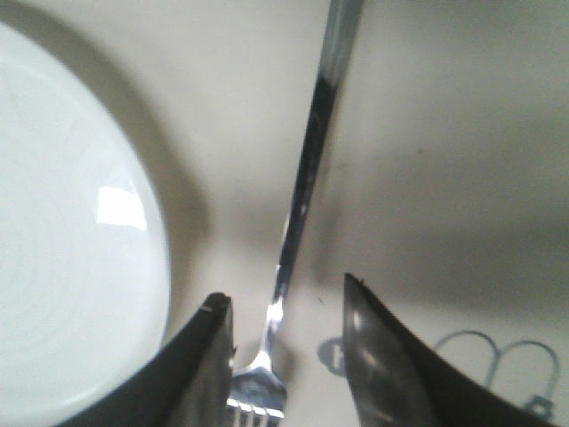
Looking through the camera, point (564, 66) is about 14 cm away.
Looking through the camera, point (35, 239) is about 18 cm away.
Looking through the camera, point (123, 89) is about 16 cm away.
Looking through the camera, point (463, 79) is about 15 cm away.
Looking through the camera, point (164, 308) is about 16 cm away.
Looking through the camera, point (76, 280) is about 18 cm away.
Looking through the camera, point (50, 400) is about 19 cm away.
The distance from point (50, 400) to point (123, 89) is 14 cm.
